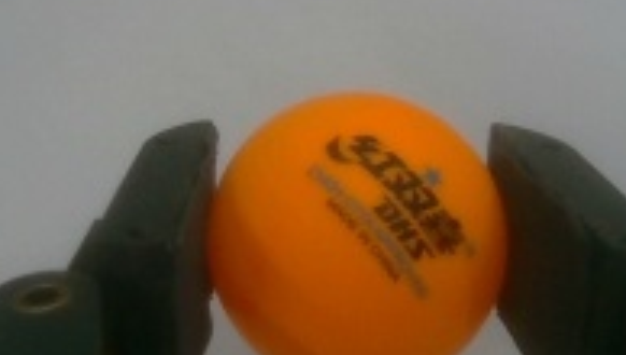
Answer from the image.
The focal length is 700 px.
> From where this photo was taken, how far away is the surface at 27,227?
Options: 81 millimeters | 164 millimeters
164 millimeters
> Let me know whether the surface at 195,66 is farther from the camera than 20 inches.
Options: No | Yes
No
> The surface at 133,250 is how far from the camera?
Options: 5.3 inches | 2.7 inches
2.7 inches
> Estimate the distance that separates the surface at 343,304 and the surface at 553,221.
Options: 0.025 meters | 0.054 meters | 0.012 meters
0.025 meters
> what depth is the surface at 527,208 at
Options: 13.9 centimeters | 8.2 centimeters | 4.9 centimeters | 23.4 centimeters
8.2 centimeters
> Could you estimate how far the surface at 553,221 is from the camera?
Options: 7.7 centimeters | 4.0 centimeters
7.7 centimeters
